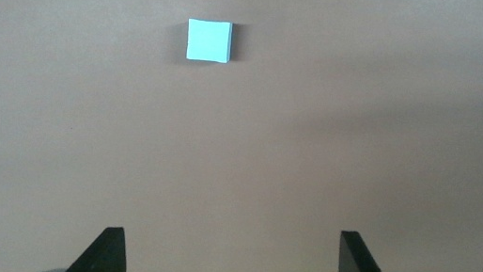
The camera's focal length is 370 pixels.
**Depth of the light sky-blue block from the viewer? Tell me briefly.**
The camera is separated from the light sky-blue block by 532 mm.

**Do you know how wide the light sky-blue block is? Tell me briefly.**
The light sky-blue block is approximately 62 mm in width.

